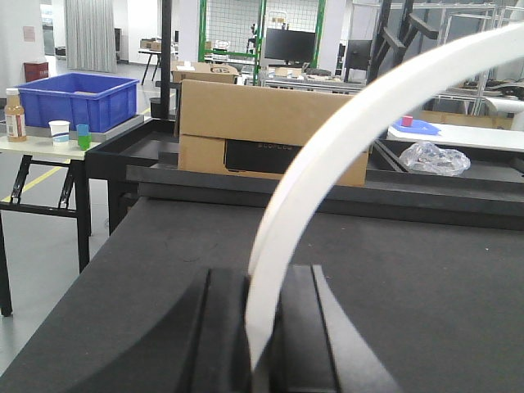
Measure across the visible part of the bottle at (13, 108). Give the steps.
Actual size ≈ 18.7 cm
Edges: (12, 88), (17, 141)
Size in the image = √((17 − 12)² + (141 − 88)²) = 53 px
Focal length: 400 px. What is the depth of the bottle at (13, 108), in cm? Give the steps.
Depth = focal length × actual size / size in the image = 400 × 18.7 / 53 = 141.1 cm
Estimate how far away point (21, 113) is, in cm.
145.7
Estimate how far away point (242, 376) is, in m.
0.077
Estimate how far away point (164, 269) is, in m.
0.717
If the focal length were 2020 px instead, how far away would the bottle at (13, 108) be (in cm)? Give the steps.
Depth = focal length × actual size / size in the image = 2020 × 18.7 / 53 = 712.7 cm
